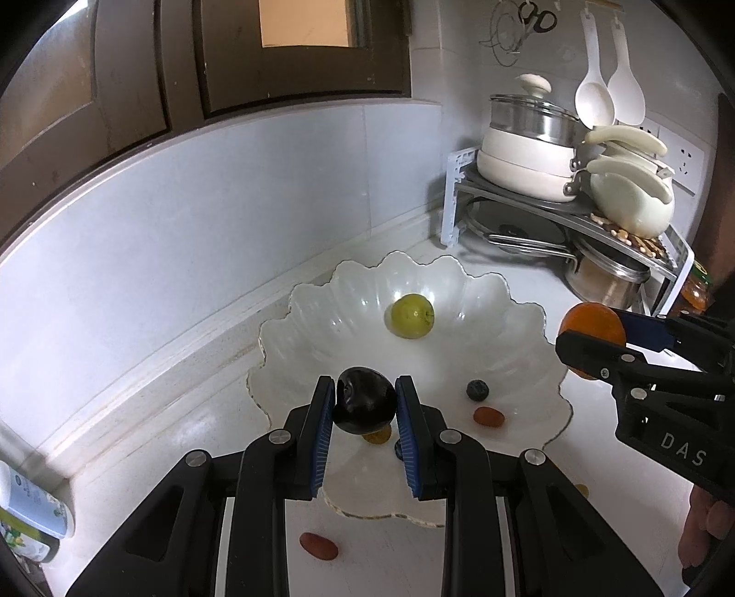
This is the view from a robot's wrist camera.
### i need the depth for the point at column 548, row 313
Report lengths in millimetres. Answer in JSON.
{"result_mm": 342}

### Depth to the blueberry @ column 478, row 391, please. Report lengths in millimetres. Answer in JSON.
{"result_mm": 244}

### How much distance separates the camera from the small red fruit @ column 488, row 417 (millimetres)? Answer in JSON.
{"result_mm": 224}

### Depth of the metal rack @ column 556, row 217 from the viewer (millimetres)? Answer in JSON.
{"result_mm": 299}

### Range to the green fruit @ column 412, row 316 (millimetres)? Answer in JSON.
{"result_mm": 291}

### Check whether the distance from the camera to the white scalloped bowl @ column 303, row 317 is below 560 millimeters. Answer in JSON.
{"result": true}

